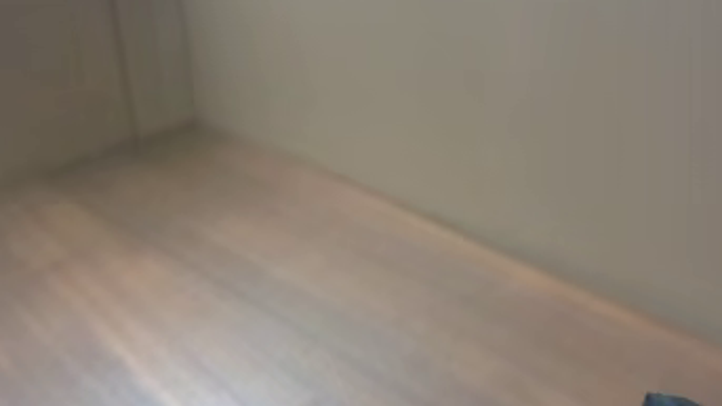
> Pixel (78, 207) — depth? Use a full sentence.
Looking through the camera, pixel (78, 207) is about 88.0 centimeters away.
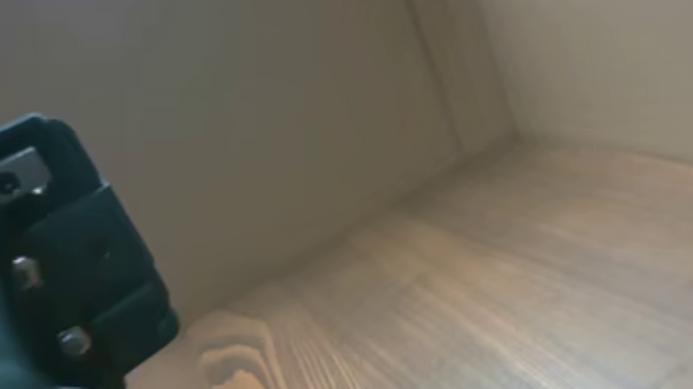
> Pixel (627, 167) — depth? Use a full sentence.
Looking through the camera, pixel (627, 167) is about 83.8 centimeters away.
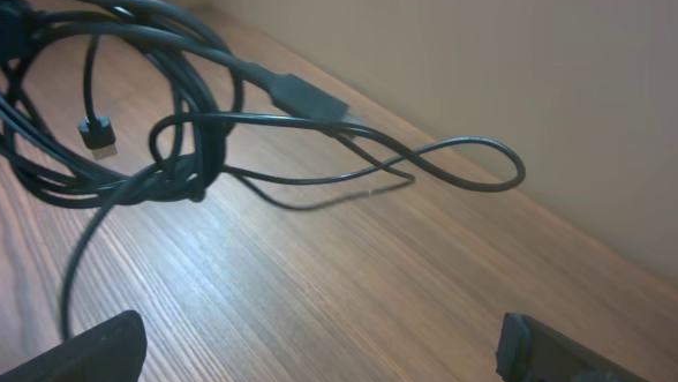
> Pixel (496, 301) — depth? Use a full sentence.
Looking through the camera, pixel (496, 301) is about 49.0 centimeters away.
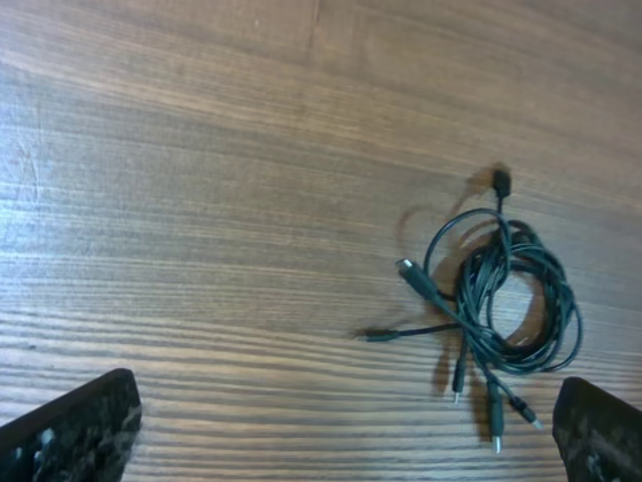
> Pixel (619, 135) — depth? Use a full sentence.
Looking through the camera, pixel (619, 135) is about 36.2 centimeters away.
